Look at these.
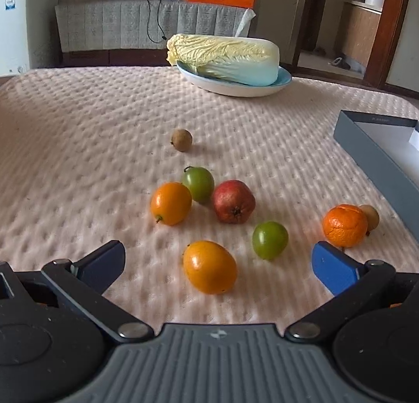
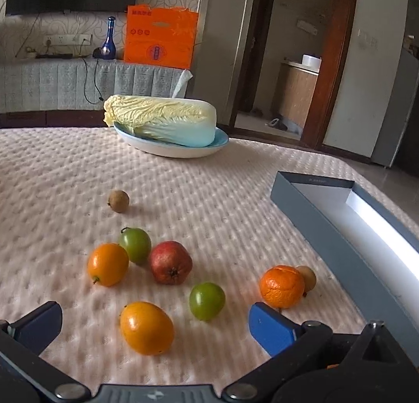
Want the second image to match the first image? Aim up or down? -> down
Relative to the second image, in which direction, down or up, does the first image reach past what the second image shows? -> down
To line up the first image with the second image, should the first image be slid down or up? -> down
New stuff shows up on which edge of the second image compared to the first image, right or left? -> right
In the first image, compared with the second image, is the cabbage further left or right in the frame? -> right
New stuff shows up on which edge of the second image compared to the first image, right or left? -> right
